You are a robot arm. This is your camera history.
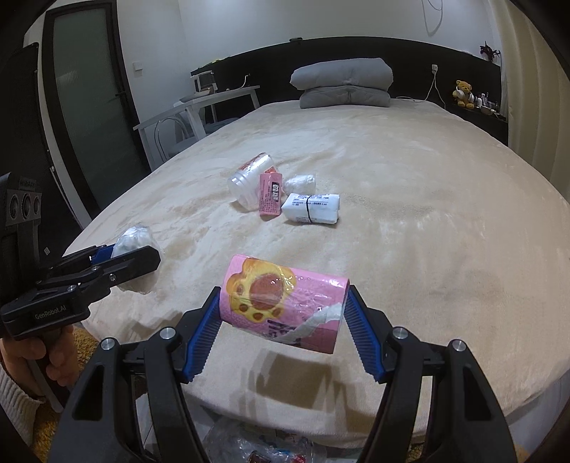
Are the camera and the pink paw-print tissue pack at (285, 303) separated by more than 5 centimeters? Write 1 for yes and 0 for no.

1

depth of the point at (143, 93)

120.1 centimeters

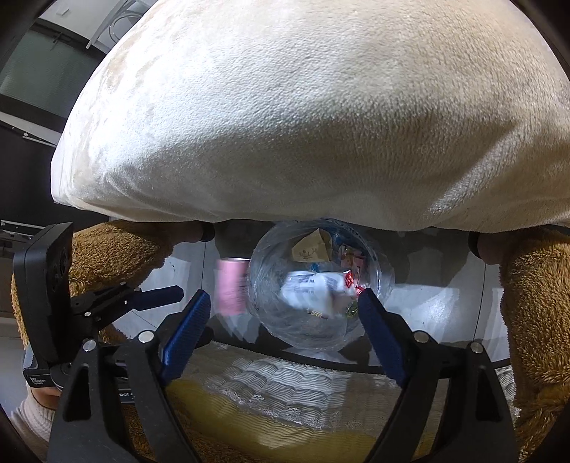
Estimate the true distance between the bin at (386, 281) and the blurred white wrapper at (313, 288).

18.9 centimeters

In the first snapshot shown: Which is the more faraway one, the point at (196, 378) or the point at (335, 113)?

The point at (335, 113)

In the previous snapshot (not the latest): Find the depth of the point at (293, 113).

109.4 centimeters

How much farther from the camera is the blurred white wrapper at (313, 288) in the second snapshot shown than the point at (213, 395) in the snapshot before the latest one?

31.4 centimeters

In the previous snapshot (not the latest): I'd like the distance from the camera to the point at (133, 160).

129.1 centimeters

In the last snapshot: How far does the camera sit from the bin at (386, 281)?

33.1 centimeters

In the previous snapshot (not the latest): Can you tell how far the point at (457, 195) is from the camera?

27.6 centimeters

